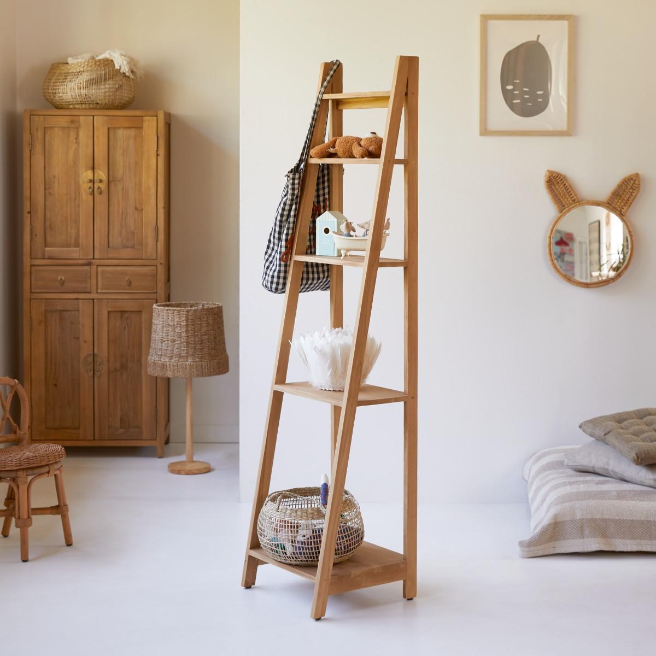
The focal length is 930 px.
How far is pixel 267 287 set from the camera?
10.4 ft

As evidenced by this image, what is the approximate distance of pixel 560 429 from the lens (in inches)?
166

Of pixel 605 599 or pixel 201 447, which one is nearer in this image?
pixel 605 599

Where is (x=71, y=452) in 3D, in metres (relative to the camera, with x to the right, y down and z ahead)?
(-1.42, 0.69, 5.11)

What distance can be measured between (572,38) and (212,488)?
8.61 feet

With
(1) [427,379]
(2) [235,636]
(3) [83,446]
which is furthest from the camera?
(3) [83,446]

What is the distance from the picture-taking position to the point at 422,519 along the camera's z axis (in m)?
3.99

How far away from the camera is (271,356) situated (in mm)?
4207

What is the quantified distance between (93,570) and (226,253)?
2.41 metres

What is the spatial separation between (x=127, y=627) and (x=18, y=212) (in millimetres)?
3038

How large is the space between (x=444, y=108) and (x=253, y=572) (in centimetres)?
215

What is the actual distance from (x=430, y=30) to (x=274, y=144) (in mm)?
841

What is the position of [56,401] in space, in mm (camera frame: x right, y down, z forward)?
(-1454, 393, 4949)

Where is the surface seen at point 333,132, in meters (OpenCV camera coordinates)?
(0.02, -0.66, 3.12)

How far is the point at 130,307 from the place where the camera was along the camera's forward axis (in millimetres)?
4914

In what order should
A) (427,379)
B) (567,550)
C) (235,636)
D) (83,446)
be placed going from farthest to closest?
1. (83,446)
2. (427,379)
3. (567,550)
4. (235,636)

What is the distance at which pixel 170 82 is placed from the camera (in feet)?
17.0

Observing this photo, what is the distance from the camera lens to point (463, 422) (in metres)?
4.20

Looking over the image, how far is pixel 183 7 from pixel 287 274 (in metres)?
2.66

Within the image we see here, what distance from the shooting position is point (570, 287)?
13.6 feet

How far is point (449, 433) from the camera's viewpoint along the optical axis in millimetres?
4207

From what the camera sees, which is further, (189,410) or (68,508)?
(189,410)
